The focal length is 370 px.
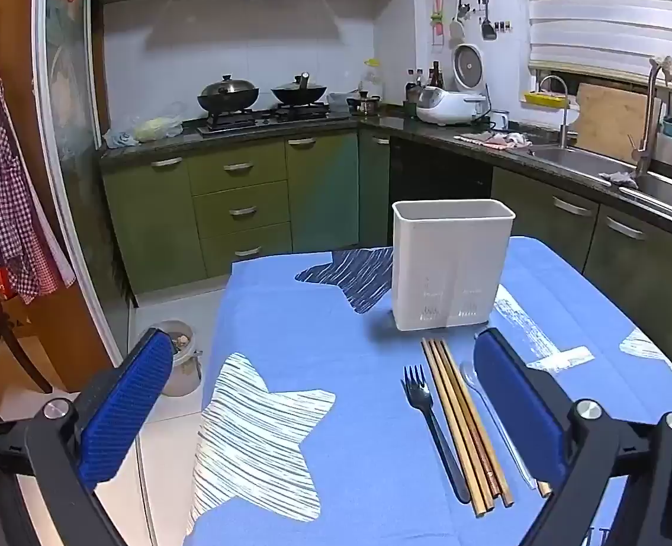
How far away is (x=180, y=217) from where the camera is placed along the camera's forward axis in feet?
5.21

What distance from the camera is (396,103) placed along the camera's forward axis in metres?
2.12

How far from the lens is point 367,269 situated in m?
0.61

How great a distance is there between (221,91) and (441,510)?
1.80m

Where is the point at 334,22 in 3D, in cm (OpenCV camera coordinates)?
(0.6, -160.1, 195.1)

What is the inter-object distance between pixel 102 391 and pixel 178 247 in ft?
5.69

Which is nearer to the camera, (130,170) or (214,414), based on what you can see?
(214,414)

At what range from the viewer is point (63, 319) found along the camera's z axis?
0.99 metres

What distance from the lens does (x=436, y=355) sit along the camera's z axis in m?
0.42

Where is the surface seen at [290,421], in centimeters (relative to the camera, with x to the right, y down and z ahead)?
(-4.5, 15.4, 35.2)

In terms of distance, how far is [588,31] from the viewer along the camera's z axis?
100.9cm

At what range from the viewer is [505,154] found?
1042mm

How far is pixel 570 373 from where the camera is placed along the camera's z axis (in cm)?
37.2

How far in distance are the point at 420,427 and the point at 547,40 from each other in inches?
68.45

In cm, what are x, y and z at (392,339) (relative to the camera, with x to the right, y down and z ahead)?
(7.3, 8.5, 46.0)

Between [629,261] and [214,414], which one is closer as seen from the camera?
[214,414]

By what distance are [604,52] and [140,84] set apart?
2338 millimetres

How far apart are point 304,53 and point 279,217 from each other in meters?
1.09

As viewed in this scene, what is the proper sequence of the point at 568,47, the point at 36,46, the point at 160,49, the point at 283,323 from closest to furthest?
1. the point at 283,323
2. the point at 36,46
3. the point at 568,47
4. the point at 160,49

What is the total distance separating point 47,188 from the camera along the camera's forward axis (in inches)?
31.30

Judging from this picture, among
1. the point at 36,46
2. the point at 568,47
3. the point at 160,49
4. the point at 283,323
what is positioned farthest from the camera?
the point at 160,49

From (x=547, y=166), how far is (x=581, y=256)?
28.6cm

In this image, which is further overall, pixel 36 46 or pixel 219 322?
pixel 36 46
